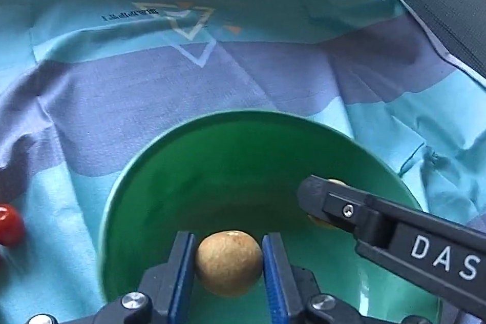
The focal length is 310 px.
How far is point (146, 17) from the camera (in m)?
0.42
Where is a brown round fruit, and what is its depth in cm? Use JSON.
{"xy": [229, 262], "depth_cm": 10.7}
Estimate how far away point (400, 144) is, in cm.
38.6
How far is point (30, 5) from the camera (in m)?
0.35
